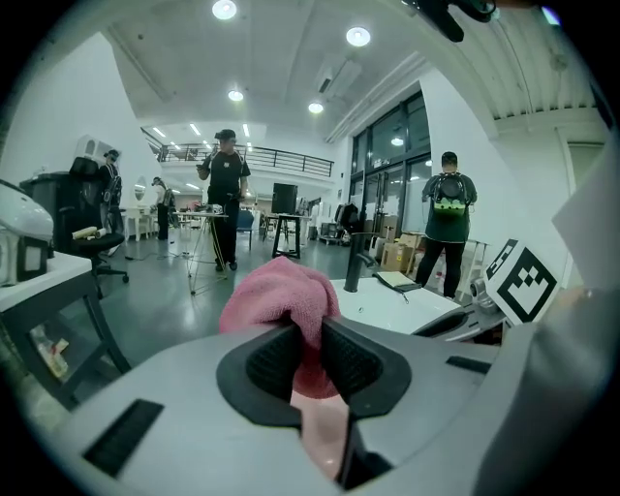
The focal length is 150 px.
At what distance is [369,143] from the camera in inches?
161.73

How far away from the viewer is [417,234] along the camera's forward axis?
223.0 cm

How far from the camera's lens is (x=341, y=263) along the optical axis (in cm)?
259.4

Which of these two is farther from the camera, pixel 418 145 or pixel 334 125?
pixel 334 125

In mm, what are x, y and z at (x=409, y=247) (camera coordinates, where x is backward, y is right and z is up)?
(-2238, 1743, -33)

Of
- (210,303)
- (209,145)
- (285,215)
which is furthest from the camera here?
(209,145)

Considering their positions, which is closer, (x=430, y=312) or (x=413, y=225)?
(x=430, y=312)

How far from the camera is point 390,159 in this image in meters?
3.43

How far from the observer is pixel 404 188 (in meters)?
3.18

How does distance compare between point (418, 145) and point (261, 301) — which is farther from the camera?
point (418, 145)

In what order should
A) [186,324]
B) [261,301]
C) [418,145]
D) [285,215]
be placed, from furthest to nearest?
1. [418,145]
2. [285,215]
3. [186,324]
4. [261,301]

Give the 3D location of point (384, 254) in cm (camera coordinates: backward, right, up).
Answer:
(-258.2, 143.3, -16.4)

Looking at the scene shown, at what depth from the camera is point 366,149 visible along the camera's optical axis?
164.10 inches

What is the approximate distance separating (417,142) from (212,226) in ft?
14.95

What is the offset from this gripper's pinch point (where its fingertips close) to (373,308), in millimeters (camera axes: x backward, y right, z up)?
(-274, 181, -128)

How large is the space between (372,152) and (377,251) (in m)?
3.54

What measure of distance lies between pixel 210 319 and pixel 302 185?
5.34m

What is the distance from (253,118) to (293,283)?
238.39 inches

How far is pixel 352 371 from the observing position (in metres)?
0.07

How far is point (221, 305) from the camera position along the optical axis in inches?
40.08

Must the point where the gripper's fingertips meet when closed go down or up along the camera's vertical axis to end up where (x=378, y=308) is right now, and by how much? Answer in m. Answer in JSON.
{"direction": "down", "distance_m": 0.130}

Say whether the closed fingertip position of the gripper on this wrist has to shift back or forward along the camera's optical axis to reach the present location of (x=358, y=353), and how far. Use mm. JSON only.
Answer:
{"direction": "back", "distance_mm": 42}

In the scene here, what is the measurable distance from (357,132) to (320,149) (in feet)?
5.17

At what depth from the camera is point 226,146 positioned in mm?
1214

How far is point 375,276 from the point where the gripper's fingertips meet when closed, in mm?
509

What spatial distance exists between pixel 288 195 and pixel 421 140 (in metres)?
3.54

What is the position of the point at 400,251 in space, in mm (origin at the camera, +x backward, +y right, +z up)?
(-2236, 1559, -98)
